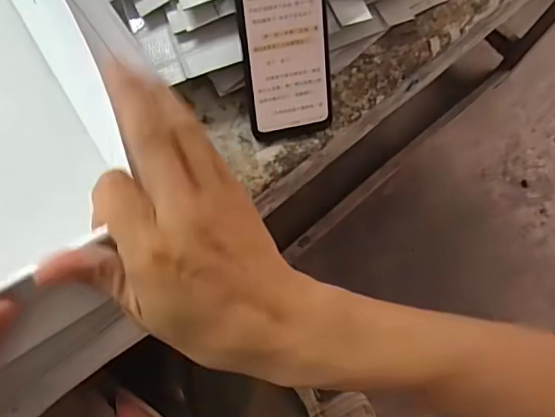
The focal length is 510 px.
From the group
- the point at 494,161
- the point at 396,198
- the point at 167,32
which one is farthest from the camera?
the point at 494,161

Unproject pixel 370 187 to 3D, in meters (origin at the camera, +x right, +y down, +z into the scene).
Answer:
(0.204, -0.046, 1.162)

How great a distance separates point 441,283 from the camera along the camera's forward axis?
1.181m

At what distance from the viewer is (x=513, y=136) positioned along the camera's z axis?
1321 millimetres

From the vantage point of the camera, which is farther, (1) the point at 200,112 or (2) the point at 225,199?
(1) the point at 200,112

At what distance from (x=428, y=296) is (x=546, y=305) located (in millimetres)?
253

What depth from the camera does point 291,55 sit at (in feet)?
1.445

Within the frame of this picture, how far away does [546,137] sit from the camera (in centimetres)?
132.0

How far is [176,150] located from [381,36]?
348 millimetres

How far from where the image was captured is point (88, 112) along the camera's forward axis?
299mm

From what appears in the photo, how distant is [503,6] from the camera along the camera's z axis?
574 millimetres

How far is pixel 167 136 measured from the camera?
0.812 ft

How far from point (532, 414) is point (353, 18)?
1.079 ft

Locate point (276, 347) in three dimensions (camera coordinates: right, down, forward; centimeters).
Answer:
(-0.1, 6.9, 25.9)

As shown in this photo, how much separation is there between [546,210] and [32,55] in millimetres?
1245

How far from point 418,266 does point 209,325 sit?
99.7 cm

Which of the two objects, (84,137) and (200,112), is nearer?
(84,137)

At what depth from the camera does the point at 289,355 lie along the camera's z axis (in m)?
0.261

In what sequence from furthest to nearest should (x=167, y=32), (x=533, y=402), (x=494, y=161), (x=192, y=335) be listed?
(x=494, y=161)
(x=167, y=32)
(x=533, y=402)
(x=192, y=335)

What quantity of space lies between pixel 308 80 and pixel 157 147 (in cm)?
24.1

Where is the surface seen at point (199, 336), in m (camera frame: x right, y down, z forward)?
(-0.039, 0.063, 0.252)

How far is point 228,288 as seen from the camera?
242 millimetres

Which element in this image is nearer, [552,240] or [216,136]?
[216,136]
